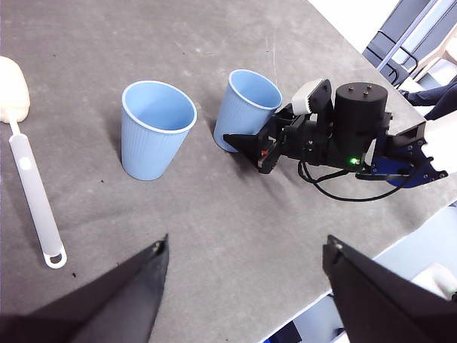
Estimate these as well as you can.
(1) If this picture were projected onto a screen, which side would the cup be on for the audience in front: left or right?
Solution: Left
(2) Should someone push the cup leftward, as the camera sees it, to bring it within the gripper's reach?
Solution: No
